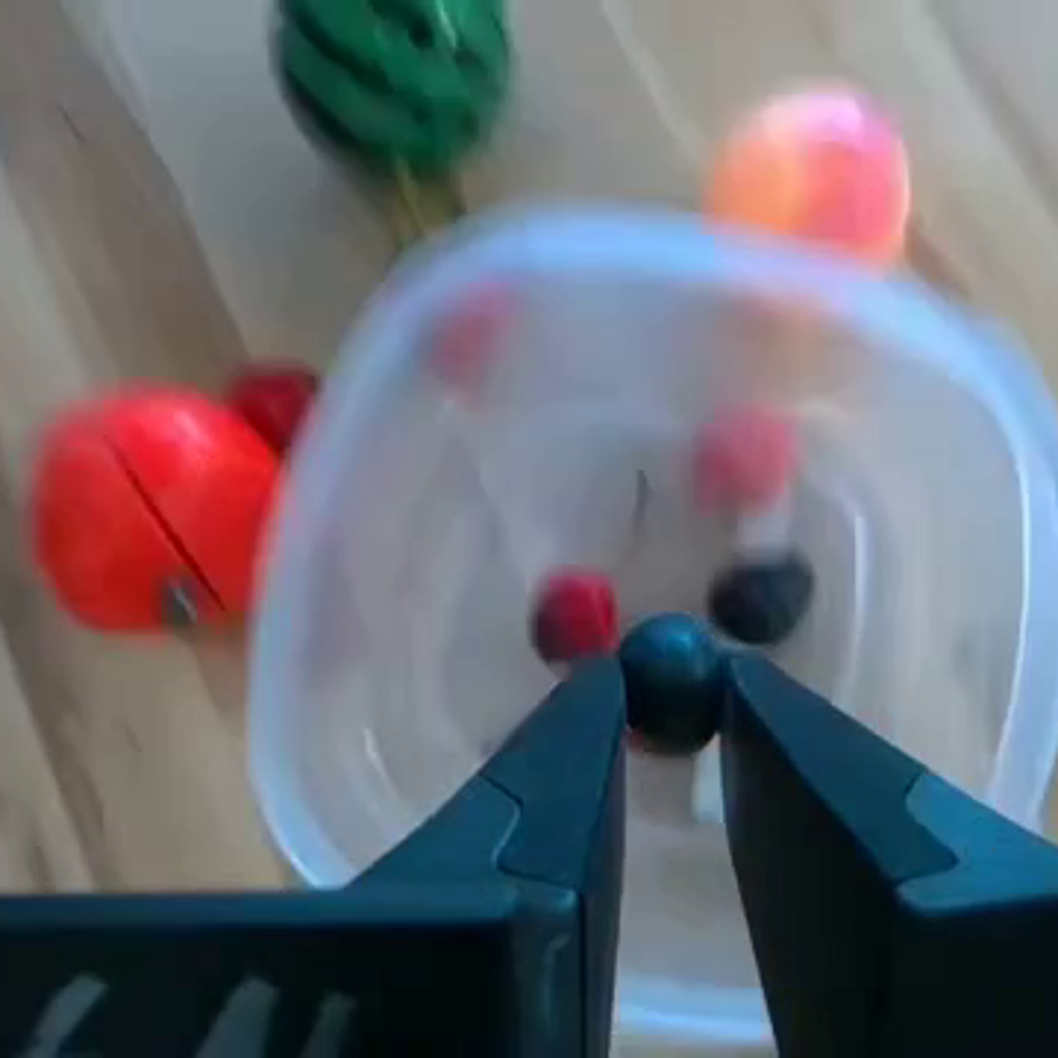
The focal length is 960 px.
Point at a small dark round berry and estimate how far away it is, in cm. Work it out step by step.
Pixel: (668, 677)
Edge pixels: (673, 615), (673, 753)
Size in the image = 753 - 615 = 138 px
Physical size: about 1.6 cm
Depth = focal length * physical size / size in the image = 960 * 1.6 / 138 = 11.1 cm
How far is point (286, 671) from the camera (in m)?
0.247
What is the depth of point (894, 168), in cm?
24.4
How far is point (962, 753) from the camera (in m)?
0.250
